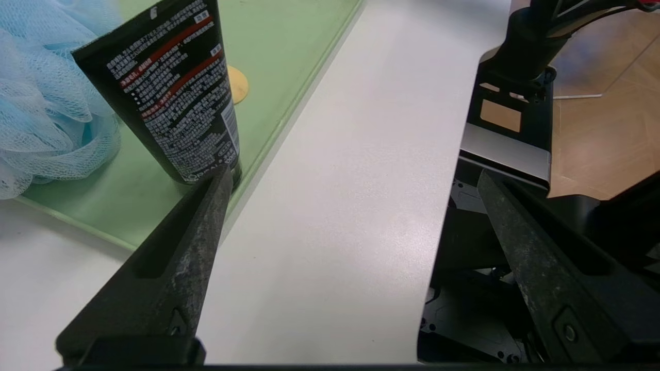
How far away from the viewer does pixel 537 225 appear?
0.089 m

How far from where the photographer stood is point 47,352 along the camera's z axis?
0.179 meters

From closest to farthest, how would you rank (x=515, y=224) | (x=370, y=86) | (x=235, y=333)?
(x=515, y=224) → (x=235, y=333) → (x=370, y=86)

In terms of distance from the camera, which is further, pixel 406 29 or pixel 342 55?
pixel 406 29

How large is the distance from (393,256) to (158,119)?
6.66 inches

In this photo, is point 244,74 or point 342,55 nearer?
point 244,74

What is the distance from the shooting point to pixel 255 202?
23.9cm

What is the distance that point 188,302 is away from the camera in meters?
0.081

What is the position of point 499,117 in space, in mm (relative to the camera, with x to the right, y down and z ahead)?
(241, -91, 461)

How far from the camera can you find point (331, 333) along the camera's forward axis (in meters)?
0.204

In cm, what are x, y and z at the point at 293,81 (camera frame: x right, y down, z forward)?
(-3.1, -9.4, 30.5)

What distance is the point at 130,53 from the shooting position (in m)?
0.130

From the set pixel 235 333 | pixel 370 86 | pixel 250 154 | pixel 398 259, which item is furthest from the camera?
pixel 370 86

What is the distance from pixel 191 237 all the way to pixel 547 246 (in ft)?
0.292

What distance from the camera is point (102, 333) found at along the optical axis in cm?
6.0

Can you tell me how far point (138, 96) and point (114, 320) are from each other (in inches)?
4.16

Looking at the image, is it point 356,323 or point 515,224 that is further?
point 356,323

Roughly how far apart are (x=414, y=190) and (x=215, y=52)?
0.174m

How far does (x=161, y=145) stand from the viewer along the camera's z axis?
0.534ft

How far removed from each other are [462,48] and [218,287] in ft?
1.121

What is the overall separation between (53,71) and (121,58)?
73mm

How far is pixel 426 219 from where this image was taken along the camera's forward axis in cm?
25.2

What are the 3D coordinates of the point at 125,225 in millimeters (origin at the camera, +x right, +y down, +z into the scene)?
(-132, 28, 217)
